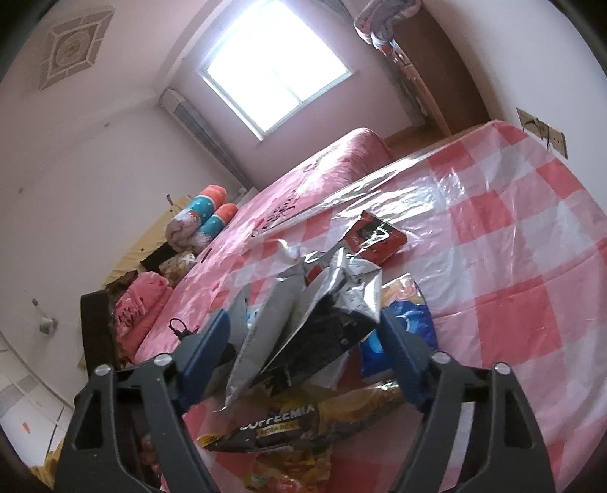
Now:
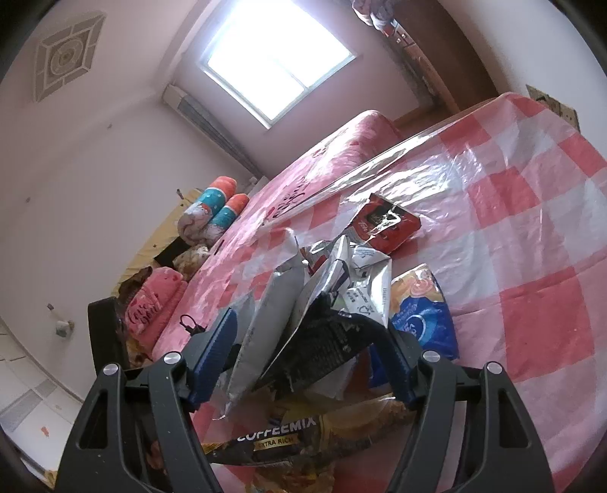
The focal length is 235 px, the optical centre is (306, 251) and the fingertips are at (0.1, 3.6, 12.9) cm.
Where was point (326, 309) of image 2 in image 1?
[331, 307]
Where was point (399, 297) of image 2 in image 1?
[386, 301]
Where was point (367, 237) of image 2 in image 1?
[358, 250]
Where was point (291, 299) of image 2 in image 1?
[291, 302]
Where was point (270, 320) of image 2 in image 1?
[272, 320]
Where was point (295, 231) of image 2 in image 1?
[288, 243]
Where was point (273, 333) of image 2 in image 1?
[273, 332]
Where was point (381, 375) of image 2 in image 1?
[372, 368]
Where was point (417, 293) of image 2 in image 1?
[402, 298]
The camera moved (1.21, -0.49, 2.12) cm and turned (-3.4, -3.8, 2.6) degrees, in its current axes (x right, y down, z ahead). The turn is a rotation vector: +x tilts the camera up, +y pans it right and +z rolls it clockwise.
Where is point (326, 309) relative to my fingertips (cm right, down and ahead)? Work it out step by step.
In image 1: (331, 307)
Lens distortion: small
Without the rotation = (331, 307) rotated by (3.4, 3.8, -2.6) degrees = (349, 291)
Parallax in x = 349 - 326 = 23 px
Pixels from centre = 349 - 306 = 43 px
Depth = (focal length · move right - pixels from centre · move ahead) / parallax = (235 · 1.21 - 43 · 2.12) / 23 = (284.35 - 91.16) / 23 = 193.19 / 23 = 8.4 cm
Right of the camera ≈ 0.8 cm
Down from the camera ≈ 2.2 cm
Offset = (right, down, depth) - fingertips = (0.8, 2.2, 8.4) - (0.1, 3.6, 12.9) = (0.7, -1.4, -4.5) cm
Would closing now pinch that exact spot? no
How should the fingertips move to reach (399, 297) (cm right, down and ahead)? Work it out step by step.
In image 1: (386, 301)
Lens distortion: small
Without the rotation = (386, 301) rotated by (3.4, 3.8, -2.6) degrees = (405, 284)
Parallax in y = 284 - 297 = -13 px
Pixels from centre = 284 - 251 = 33 px
Depth = (focal length · move down - pixels from centre · move ahead) / parallax = (235 · (-0.49) - 33 · 2.12) / (-13) = (-115.15 - 69.96) / (-13) = -185.11 / (-13) = 14.2 cm
Right of the camera ≈ 6.1 cm
Down from the camera ≈ 3.0 cm
Offset = (right, down, depth) - fingertips = (6.1, 3.0, 14.2) - (0.1, 3.6, 12.9) = (6.0, -0.6, 1.3) cm
Would closing now pinch that exact spot? no
